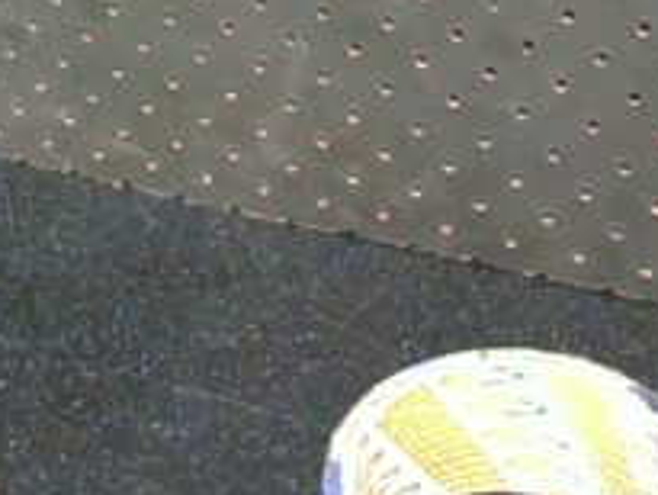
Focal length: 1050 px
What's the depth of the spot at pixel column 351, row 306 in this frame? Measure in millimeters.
Roughly 389 millimeters.

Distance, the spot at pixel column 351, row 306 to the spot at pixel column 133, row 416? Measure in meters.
Estimated: 0.086 meters.

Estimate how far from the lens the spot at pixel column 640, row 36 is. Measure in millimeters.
Somewhere near 335 millimeters.

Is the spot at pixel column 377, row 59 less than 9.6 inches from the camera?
No.

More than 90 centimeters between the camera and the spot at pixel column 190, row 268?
No.

